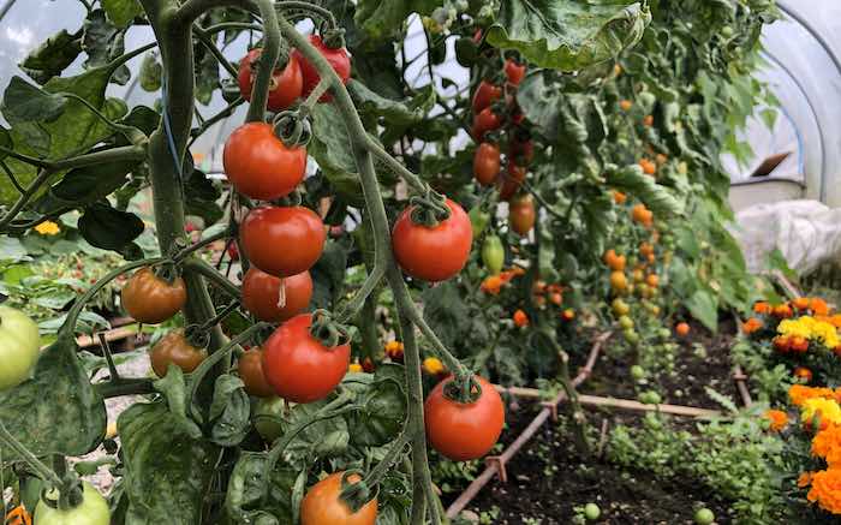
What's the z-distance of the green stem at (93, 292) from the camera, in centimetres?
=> About 61.8 centimetres
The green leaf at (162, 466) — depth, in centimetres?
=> About 61.9 centimetres
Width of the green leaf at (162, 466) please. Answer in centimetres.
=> About 6.0 centimetres
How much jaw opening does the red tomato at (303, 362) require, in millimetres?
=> About 45 millimetres
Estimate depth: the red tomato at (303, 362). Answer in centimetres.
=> About 55.7 centimetres
